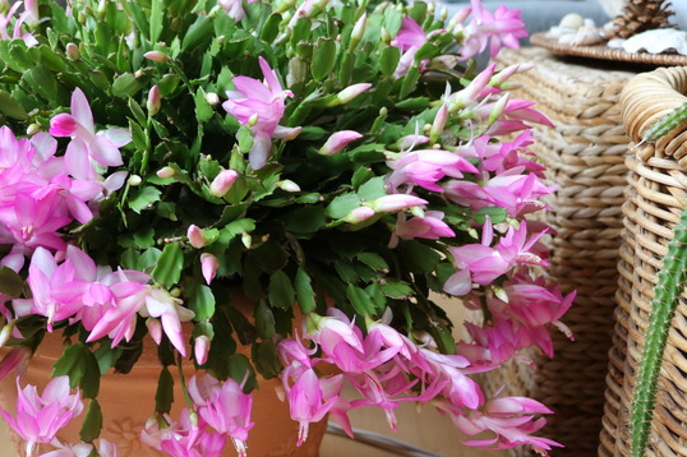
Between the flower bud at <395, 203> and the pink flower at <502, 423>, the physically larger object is the pink flower.
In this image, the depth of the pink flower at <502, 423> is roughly 76 centimeters.
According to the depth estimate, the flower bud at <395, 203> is 68 centimeters from the camera.
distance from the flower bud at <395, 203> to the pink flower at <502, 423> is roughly 16 centimeters
